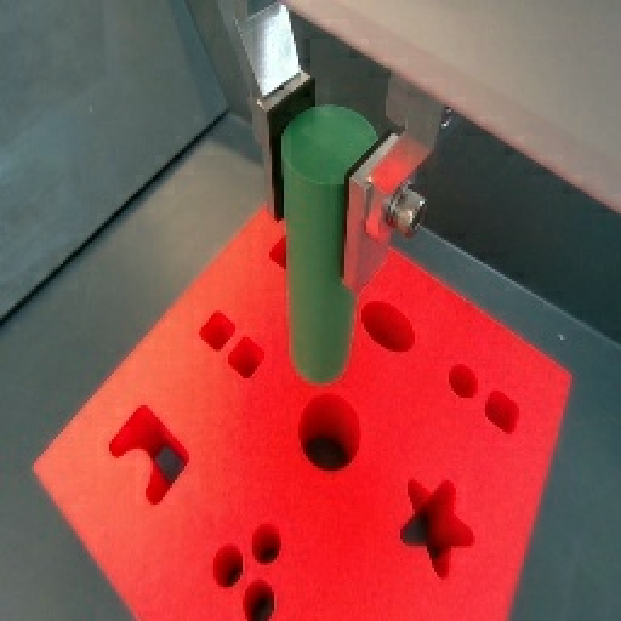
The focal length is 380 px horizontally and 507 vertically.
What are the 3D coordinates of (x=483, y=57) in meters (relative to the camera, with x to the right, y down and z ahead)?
(0.032, -0.034, 0.066)

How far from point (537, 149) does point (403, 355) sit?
0.180 metres

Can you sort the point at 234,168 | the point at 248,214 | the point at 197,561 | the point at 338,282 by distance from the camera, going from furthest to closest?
the point at 234,168 > the point at 248,214 > the point at 197,561 > the point at 338,282

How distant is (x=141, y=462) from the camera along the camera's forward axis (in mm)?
205

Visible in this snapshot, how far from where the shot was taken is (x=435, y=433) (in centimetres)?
21.7

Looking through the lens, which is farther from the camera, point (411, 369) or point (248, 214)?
point (248, 214)

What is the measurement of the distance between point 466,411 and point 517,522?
0.050 metres

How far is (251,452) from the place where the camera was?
0.687 ft

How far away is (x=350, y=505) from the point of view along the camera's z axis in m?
0.198

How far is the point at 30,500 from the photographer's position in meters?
0.241

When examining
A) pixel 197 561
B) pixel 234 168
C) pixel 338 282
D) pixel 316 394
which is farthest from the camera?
pixel 234 168

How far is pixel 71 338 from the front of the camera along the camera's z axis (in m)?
0.292

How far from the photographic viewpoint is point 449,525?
20.3 cm

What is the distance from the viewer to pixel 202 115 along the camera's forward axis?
1.325 feet

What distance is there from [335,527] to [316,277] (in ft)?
0.350

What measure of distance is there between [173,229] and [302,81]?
0.246m

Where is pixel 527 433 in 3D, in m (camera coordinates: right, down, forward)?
(0.130, 0.054, 0.218)

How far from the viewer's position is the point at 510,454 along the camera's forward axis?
0.212m

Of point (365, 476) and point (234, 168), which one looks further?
point (234, 168)

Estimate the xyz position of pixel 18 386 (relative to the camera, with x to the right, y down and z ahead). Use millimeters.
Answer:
(-209, 42, 274)

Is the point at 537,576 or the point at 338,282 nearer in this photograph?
the point at 338,282

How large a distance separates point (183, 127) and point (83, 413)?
0.254 metres

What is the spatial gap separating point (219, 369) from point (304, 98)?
0.462ft
